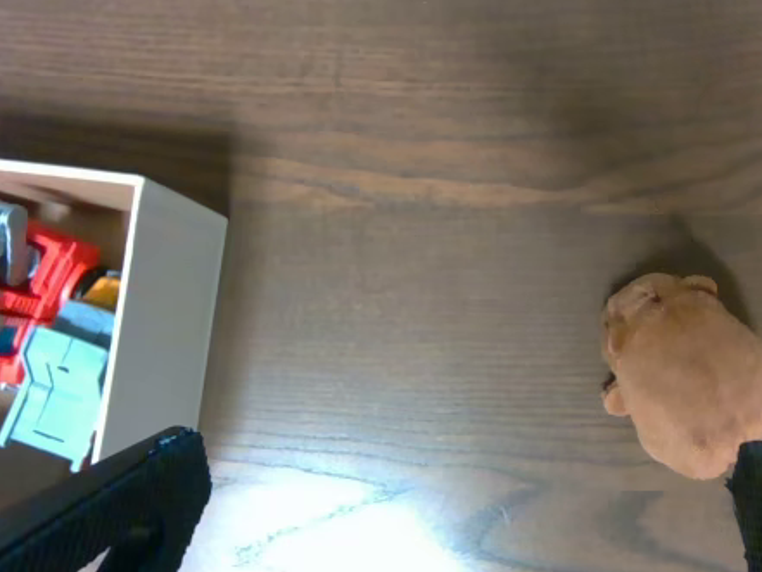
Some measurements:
1. Moving the box at pixel (156,234) away from the photo's centre by pushing: which side is the pusher on, right or left?
right
2. Which side edge of the image is the brown plush toy close to, right or left?
right
3. Which way should the brown plush toy be pushed to move it toward the middle of the photo, left or right?
left
4. Suppose the box at pixel (156,234) moved straight down the image without any sideways drift. Would it end up in the left half of the frame?
yes
